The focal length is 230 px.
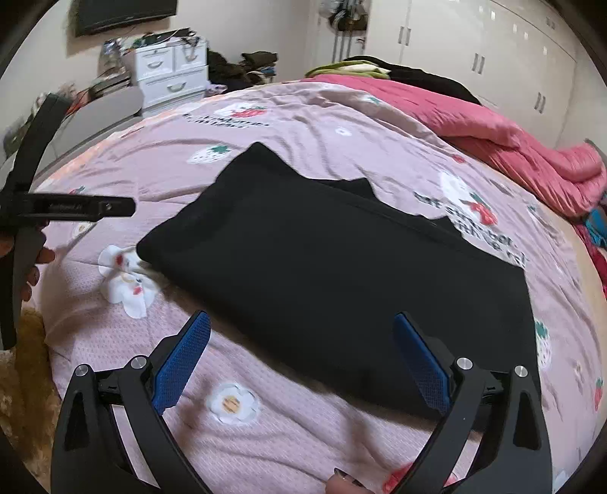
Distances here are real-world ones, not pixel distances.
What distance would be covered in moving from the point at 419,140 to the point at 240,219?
1.890 ft

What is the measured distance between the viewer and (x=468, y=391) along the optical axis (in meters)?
0.048

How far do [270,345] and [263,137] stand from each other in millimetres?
374

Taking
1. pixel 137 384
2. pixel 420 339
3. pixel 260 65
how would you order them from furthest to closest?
pixel 260 65, pixel 420 339, pixel 137 384

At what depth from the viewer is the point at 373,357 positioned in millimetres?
148

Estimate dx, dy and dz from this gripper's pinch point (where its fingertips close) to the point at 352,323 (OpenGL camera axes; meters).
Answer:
(0.037, -0.019, -0.038)

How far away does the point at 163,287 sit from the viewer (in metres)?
0.178

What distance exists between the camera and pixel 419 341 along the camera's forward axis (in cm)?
8.3

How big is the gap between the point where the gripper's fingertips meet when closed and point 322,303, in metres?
0.048

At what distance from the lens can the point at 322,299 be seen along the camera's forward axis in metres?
0.177

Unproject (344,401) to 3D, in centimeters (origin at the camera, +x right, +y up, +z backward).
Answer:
(3.0, -10.7, -13.6)

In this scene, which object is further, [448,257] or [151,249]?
[448,257]

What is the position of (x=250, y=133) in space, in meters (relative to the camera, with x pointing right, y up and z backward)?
(-0.102, 0.229, -0.414)

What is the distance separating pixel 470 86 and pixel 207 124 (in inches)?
100.13

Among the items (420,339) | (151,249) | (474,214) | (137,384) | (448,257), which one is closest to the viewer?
(137,384)

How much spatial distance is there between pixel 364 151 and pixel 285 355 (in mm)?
393

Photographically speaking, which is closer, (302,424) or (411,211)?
(302,424)

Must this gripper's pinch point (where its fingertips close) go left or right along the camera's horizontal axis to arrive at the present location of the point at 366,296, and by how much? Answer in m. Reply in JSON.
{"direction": "right", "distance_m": 0.053}

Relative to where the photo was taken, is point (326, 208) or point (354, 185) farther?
point (354, 185)

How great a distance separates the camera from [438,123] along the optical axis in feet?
1.892

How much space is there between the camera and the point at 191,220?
0.209 meters

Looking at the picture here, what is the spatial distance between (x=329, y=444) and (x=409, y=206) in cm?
31.2

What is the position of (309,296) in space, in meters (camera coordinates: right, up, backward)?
(0.006, -0.036, -0.176)

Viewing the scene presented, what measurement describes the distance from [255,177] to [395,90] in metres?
0.741

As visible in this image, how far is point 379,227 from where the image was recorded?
26.0 cm

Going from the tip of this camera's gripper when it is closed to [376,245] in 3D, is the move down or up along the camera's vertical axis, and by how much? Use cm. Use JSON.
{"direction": "up", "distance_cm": 4.1}

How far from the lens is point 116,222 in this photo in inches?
8.71
